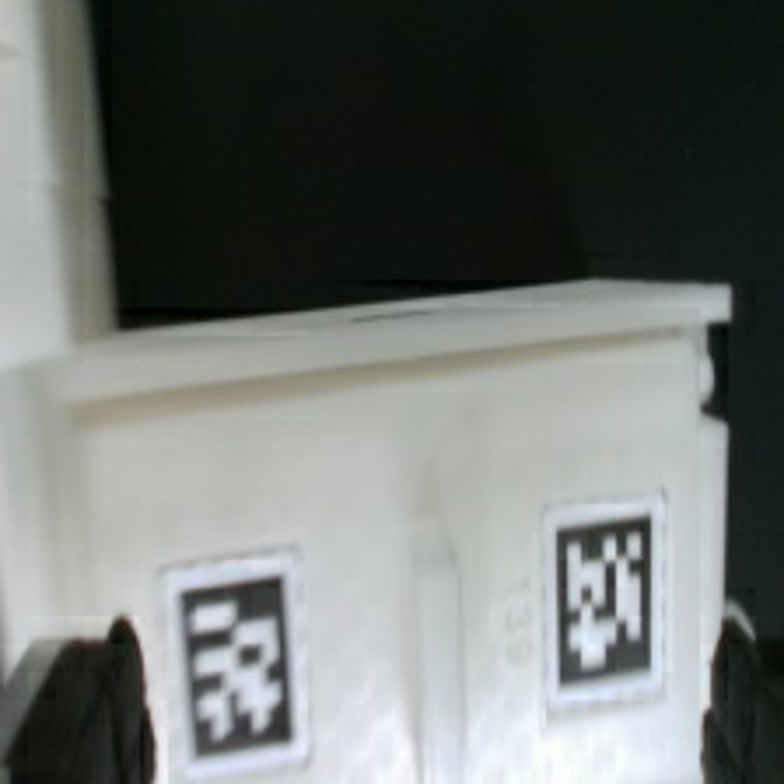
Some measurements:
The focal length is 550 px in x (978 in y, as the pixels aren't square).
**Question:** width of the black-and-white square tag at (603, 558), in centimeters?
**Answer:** Approx. 2.5 cm.

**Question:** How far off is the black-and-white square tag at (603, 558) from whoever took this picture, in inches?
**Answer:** Approx. 4.5 in.

